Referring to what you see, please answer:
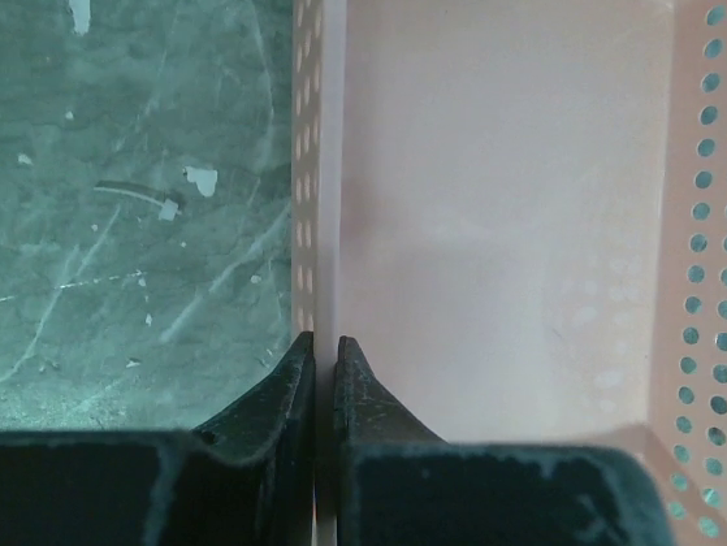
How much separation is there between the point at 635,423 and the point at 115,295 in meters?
0.261

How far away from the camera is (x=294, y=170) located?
20.3cm

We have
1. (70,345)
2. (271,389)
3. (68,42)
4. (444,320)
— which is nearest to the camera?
(271,389)

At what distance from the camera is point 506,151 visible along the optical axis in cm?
23.4

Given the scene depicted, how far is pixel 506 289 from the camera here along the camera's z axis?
0.239 m

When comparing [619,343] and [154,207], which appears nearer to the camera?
[154,207]

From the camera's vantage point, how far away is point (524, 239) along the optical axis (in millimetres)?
240

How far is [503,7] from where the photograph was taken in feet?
0.744

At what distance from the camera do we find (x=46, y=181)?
0.611 feet

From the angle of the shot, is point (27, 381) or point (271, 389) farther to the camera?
point (27, 381)

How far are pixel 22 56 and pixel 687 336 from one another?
0.307 meters

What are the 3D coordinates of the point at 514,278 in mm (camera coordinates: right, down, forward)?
(71, 3, 240)

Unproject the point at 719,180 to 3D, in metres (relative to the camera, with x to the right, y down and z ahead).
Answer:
(0.164, -0.043, 0.236)

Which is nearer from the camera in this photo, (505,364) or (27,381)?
(27,381)

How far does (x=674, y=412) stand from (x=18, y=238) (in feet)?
1.001

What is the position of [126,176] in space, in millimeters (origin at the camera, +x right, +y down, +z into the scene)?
(-91, -37, 194)

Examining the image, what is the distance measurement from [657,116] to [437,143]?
12.0cm

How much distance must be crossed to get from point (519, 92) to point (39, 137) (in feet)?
0.650

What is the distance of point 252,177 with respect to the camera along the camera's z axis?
20.9cm

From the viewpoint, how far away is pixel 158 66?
0.190 metres

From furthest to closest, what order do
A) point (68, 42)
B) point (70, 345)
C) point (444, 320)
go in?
1. point (444, 320)
2. point (70, 345)
3. point (68, 42)

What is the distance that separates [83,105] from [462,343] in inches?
7.19

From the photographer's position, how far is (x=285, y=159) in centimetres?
21.2
